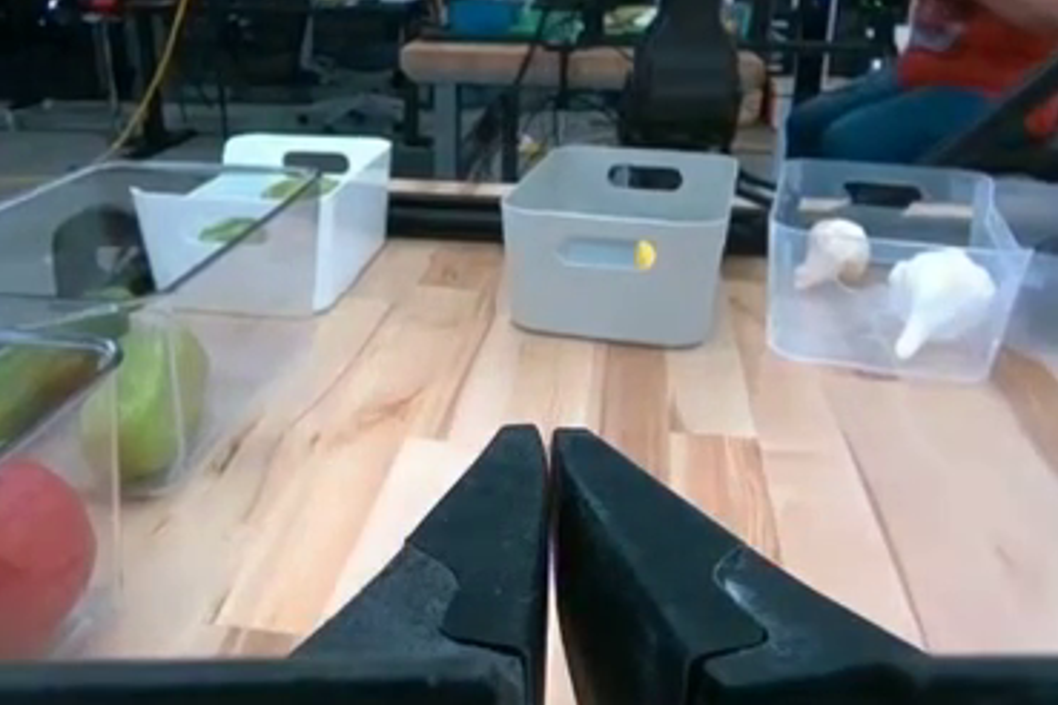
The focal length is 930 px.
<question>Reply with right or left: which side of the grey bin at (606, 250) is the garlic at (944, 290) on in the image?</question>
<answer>right</answer>
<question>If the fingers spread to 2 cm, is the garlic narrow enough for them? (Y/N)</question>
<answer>N</answer>
